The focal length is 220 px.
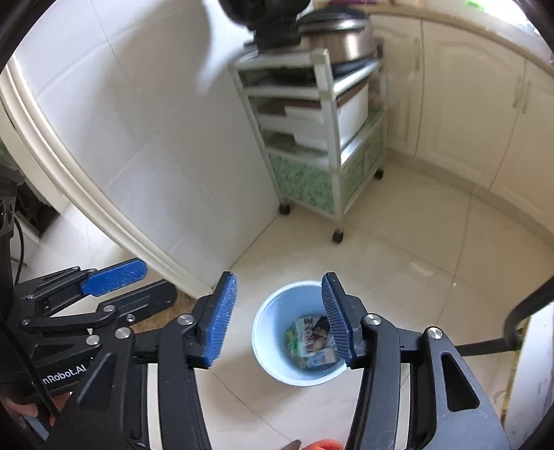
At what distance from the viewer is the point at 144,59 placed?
328 mm

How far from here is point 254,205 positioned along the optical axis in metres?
0.846

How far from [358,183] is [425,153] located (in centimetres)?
42.1

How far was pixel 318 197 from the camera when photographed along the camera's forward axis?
28.56 inches

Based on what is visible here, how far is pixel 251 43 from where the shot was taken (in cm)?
44.3

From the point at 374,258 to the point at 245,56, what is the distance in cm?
79.2

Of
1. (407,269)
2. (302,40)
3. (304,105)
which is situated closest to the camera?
(302,40)

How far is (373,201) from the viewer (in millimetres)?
905

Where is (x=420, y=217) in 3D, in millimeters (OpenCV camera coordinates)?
(614, -32, 798)

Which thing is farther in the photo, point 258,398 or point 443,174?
point 443,174

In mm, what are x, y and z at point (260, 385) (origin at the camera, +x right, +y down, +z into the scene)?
(-55, 543, 596)

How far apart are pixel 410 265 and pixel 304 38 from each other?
0.790 m

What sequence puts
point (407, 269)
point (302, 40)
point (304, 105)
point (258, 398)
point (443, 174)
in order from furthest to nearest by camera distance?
point (443, 174) > point (407, 269) > point (258, 398) > point (304, 105) > point (302, 40)

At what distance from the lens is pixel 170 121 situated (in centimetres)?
46.8

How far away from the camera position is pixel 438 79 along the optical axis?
19.58 inches

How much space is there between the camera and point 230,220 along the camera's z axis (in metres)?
0.785

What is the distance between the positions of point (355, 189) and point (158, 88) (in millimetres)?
699

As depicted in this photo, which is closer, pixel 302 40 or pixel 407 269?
pixel 302 40

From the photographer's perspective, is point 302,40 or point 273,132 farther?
point 273,132

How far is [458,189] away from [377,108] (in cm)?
57.6

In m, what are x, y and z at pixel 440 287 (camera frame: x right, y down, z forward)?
(0.598, 0.230, 0.613)

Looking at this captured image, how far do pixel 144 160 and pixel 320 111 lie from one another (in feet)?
1.484

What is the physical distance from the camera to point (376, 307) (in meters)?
0.657
